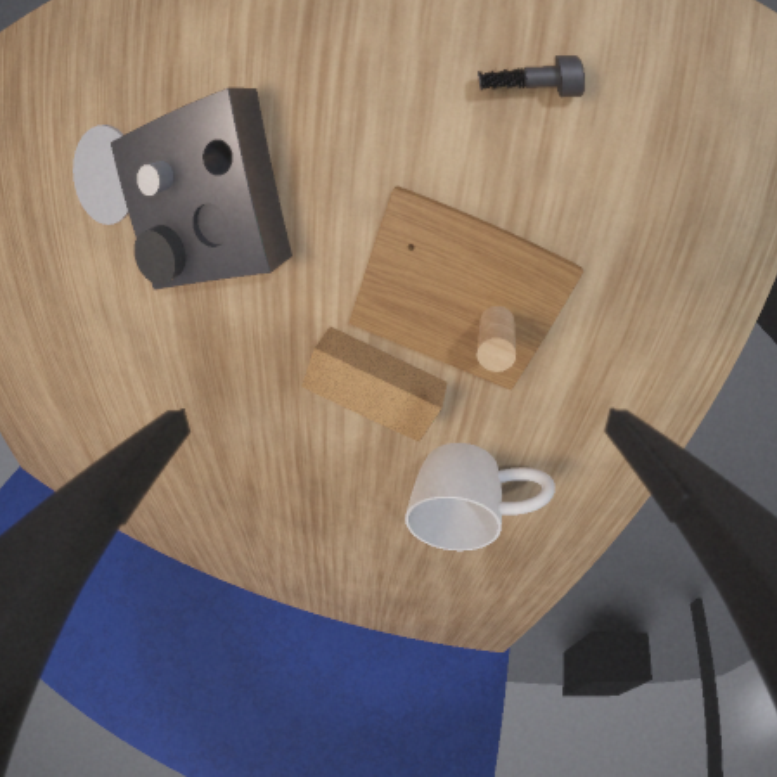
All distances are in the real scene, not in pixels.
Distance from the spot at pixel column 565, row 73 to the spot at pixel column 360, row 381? 22 cm
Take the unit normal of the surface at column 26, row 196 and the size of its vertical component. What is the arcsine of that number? 90 degrees
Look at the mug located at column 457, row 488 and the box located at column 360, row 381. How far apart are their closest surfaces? 3 cm
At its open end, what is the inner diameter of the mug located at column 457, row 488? 7 cm
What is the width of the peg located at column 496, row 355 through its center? 2 cm
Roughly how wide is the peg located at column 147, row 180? 2 cm
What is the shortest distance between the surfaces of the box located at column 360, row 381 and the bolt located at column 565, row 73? 18 cm
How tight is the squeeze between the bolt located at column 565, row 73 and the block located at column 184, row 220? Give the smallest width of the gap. 13 cm
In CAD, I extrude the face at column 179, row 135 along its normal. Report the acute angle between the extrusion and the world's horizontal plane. 90 degrees
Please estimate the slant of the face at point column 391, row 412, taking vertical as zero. 90 degrees
